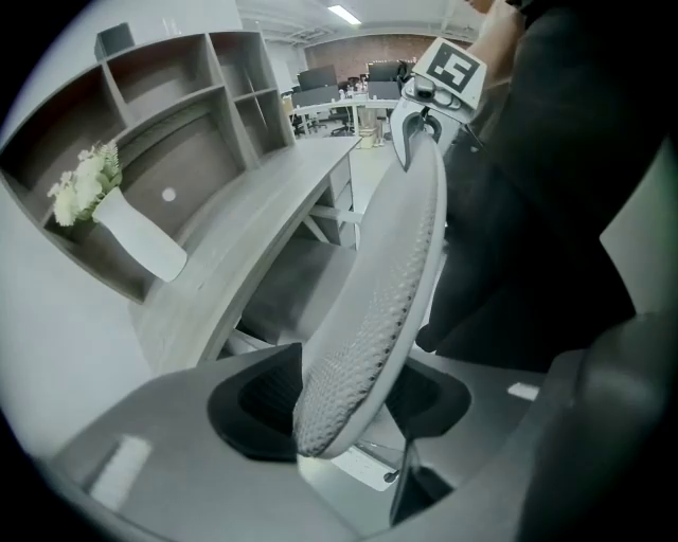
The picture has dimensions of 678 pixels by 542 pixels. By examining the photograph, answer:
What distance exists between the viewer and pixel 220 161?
1.592 feet

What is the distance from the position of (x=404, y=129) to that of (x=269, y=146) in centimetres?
78.7

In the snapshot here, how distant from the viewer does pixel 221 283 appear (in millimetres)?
260

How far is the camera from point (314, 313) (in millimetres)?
537

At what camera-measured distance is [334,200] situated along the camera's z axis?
609 millimetres

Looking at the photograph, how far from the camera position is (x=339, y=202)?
0.68 meters

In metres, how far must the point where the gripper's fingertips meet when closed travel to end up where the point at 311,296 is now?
0.48

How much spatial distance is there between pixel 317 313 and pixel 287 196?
381 millimetres

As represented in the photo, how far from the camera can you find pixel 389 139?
249.0 centimetres

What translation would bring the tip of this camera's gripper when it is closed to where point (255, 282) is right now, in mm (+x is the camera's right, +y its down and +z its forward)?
(-194, -24, 225)

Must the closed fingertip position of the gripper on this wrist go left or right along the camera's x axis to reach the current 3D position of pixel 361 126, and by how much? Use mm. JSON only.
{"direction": "right", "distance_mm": 381}

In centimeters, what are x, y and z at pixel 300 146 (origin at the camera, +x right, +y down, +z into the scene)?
(-17.8, -57.2, 62.5)

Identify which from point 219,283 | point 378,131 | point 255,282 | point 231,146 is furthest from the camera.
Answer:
point 378,131

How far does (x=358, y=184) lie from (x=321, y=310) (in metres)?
1.56

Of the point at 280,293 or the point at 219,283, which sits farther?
the point at 280,293

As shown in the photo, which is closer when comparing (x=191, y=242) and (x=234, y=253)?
(x=234, y=253)

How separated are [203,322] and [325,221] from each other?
0.60 metres

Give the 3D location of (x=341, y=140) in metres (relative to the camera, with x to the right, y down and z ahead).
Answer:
(0.014, -0.579, 0.601)

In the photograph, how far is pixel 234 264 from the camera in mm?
280

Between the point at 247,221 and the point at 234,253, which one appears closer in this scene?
the point at 234,253

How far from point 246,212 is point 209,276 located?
0.20 m

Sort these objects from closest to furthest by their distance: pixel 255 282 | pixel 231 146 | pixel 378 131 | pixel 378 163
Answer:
1. pixel 255 282
2. pixel 231 146
3. pixel 378 163
4. pixel 378 131

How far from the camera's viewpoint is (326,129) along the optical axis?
3.37 metres

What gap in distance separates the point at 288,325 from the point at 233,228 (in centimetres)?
35.7

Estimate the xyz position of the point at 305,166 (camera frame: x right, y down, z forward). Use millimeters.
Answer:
(-110, -344, 475)

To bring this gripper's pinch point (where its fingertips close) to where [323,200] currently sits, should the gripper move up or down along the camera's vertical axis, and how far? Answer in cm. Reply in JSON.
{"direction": "up", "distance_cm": 32.8}

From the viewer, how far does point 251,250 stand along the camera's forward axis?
29.3 cm
